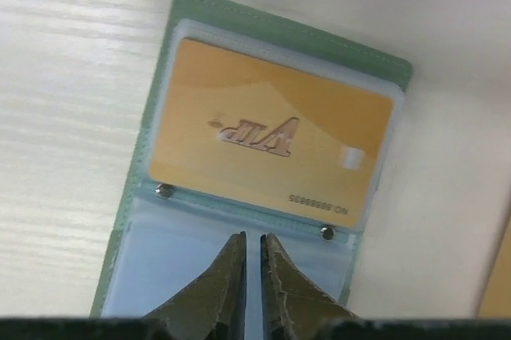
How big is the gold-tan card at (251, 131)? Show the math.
Physical span ≈ 8.6 cm
Edge pixels: (162, 107), (375, 166)
Apparent span = sqrt((375 - 162)^2 + (166 - 107)^2) = 221 px
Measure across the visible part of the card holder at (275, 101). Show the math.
Physical span ≈ 9.9 cm
Edge pixels: (130, 168), (361, 235)
Apparent span = sqrt((361 - 130)^2 + (235 - 168)^2) = 241 px
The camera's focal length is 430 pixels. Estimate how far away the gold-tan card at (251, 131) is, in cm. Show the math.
Distance = focal length * physical span / apparent span = 430 * 8.6 / 221 = 16.7 cm
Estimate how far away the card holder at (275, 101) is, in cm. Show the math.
Distance = focal length * physical span / apparent span = 430 * 9.9 / 241 = 17.7 cm
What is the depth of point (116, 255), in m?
0.175
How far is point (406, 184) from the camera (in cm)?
19.3
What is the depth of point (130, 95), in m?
0.175
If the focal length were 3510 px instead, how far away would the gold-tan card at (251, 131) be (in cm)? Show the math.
Distance = focal length * physical span / apparent span = 3510 * 8.6 / 221 = 136.6 cm
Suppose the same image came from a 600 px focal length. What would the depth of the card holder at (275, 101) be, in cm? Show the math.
Distance = focal length * physical span / apparent span = 600 * 9.9 / 241 = 24.6 cm
